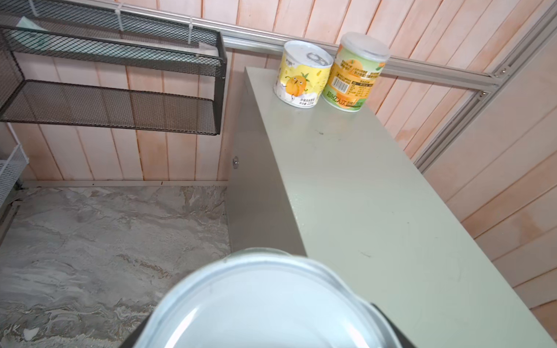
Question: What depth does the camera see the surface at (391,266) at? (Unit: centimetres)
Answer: I'd estimate 23.8 cm.

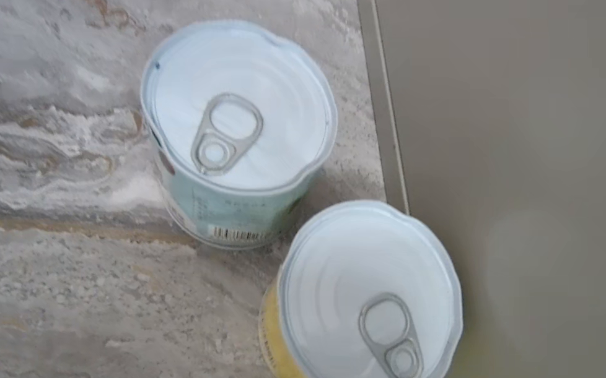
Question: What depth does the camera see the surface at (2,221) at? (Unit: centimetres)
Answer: I'd estimate 19.9 cm.

